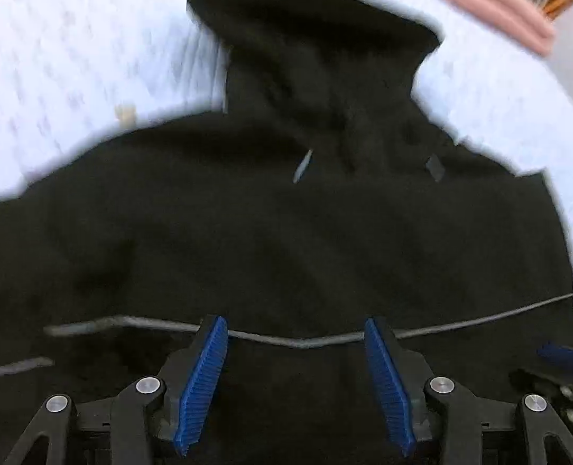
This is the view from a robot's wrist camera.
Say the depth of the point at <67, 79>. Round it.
24 centimeters
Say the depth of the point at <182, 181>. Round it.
19 centimeters
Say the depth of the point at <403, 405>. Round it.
7 centimeters
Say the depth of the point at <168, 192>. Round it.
19 centimeters
